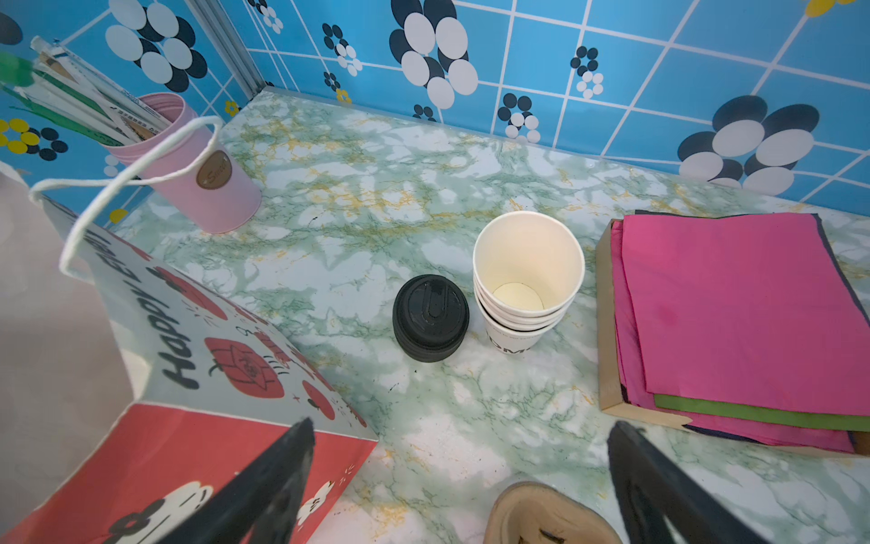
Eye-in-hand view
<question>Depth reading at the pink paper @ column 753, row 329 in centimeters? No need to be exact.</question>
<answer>31</answer>
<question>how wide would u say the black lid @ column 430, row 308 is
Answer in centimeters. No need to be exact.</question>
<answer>9</answer>
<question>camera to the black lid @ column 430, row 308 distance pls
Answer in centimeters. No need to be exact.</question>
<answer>34</answer>
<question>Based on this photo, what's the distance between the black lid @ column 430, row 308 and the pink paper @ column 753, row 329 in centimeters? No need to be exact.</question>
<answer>33</answer>
